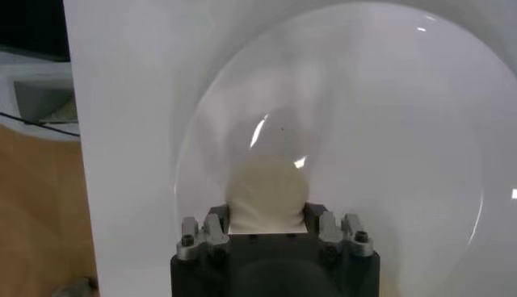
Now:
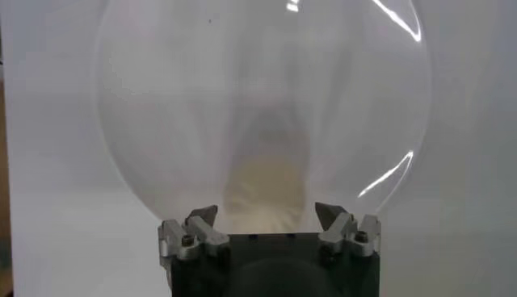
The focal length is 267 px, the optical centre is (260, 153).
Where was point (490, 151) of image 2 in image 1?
out of view
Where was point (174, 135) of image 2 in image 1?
hidden
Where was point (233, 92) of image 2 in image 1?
[312, 198]
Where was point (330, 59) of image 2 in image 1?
[415, 149]
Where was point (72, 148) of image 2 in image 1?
[156, 269]
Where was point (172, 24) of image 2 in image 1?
[244, 139]
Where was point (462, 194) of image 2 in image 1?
out of view
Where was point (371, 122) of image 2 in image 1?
[468, 212]
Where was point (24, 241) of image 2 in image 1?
out of view
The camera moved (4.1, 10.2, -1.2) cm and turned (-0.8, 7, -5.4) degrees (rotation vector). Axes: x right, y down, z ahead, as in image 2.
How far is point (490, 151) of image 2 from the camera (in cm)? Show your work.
Match in image 1: out of view, so can't triangulate
Estimated depth: about 31.0 cm
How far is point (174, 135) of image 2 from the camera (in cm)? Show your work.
Match in image 1: hidden, so can't triangulate
Estimated depth: about 25.8 cm
